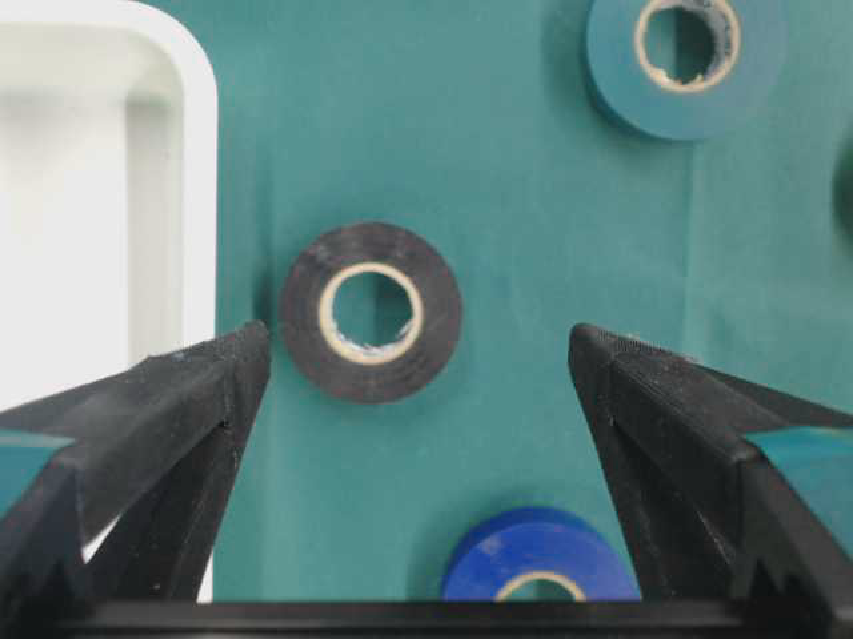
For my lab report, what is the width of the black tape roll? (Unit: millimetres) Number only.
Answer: 66
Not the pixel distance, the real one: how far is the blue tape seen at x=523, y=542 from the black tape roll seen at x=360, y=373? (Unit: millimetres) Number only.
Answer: 88
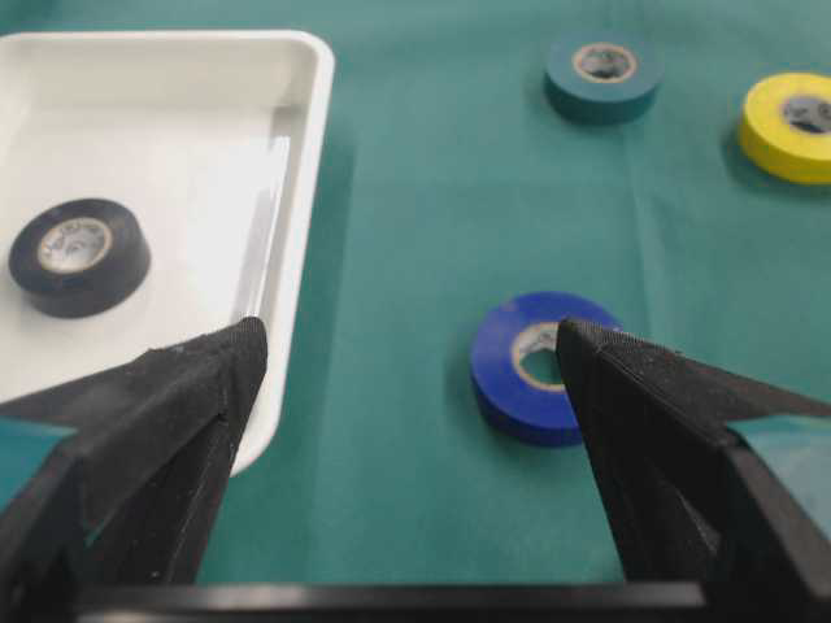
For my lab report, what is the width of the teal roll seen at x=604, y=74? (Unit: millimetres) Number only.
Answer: 68
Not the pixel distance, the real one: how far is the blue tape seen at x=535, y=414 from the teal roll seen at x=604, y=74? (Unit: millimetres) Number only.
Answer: 250
